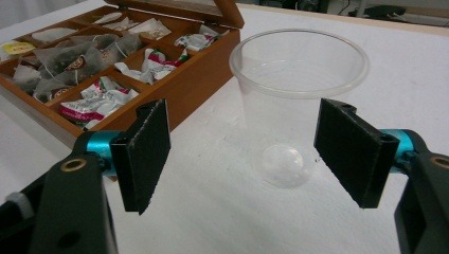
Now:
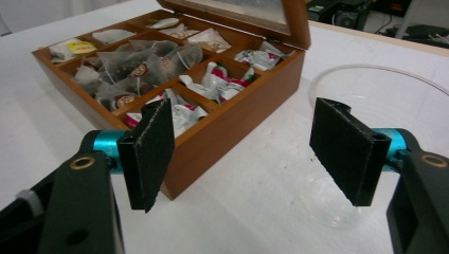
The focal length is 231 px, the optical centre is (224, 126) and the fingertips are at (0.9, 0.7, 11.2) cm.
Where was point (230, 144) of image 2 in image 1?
[171, 123]
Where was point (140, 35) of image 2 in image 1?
[81, 31]
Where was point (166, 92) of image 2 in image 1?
[102, 80]
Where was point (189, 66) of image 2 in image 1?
[126, 54]
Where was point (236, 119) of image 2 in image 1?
[171, 97]
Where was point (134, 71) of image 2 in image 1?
[71, 65]
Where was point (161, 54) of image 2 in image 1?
[102, 47]
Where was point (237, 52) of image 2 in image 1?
[177, 37]
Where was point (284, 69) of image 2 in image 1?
[217, 47]
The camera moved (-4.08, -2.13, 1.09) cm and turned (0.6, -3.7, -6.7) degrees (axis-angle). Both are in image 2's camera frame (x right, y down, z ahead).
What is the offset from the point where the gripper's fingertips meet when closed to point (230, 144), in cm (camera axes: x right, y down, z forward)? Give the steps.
Match in image 1: (171, 123)
Lens distortion: small
Without the rotation = (171, 123) rotated by (-0.6, 3.7, 6.7) degrees = (187, 120)
Parallax in x = 187 - 230 = -43 px
Pixels from centre = 187 - 224 = -37 px
Depth = (focal length × move right - pixels from centre × move ahead) / parallax = (231 × (-4.08) - (-37) × 1.09) / (-43) = (-942.48 - (-40.33)) / (-43) = -902.15 / (-43) = 21.0 cm
Right of the camera = (x - centre x) × depth / focal length = (230 - 224) × 21.0 / 231 = 0.5 cm
Down from the camera = (y - centre y) × depth / focal length = (144 - 126) × 21.0 / 231 = 1.6 cm
From the fingertips = (right, down, depth) - fingertips = (0.5, 1.6, 21.0) - (0.9, 0.7, 11.2) = (-0.4, 0.9, 9.8) cm
Is that point where the fingertips would close? no
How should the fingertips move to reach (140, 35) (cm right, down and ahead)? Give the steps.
Match in image 1: (81, 31)
Lens distortion: small
Without the rotation = (81, 31) rotated by (-0.6, 3.7, 6.7) degrees = (113, 23)
Parallax in x = 113 - 140 = -27 px
Pixels from centre = 113 - 224 = -111 px
Depth = (focal length × move right - pixels from centre × move ahead) / parallax = (231 × (-4.08) - (-111) × 1.09) / (-27) = (-942.48 - (-120.99)) / (-27) = -821.49 / (-27) = 30.4 cm
Right of the camera = (x - centre x) × depth / focal length = (140 - 224) × 30.4 / 231 = -11.1 cm
Down from the camera = (y - centre y) × depth / focal length = (35 - 126) × 30.4 / 231 = -12.0 cm
From the fingertips = (right, down, depth) - fingertips = (-11.1, -12.0, 30.4) - (0.9, 0.7, 11.2) = (-12.0, -12.7, 19.2) cm
Is that point where the fingertips would close? no
